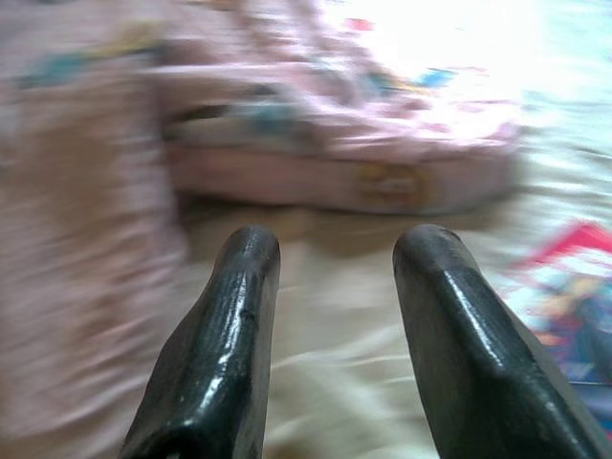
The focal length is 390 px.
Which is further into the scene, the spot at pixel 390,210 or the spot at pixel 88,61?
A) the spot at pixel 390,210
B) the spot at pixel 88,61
A) the spot at pixel 390,210
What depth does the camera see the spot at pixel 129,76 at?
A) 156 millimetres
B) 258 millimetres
B) 258 millimetres
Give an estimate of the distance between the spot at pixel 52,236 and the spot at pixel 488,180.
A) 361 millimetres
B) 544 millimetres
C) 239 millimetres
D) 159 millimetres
A) 361 millimetres
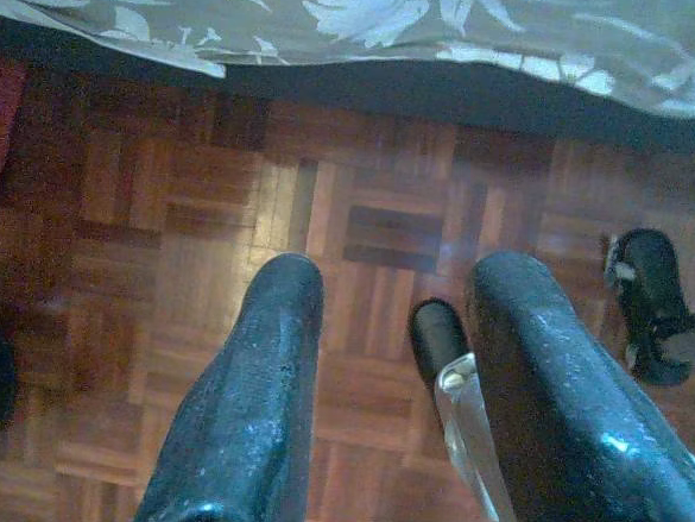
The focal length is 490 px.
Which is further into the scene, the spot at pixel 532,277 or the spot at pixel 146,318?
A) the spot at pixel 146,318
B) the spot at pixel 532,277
A) the spot at pixel 146,318
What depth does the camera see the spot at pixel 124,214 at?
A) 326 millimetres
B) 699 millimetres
B) 699 millimetres
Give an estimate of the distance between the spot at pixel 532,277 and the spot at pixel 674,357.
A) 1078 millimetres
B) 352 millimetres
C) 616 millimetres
C) 616 millimetres
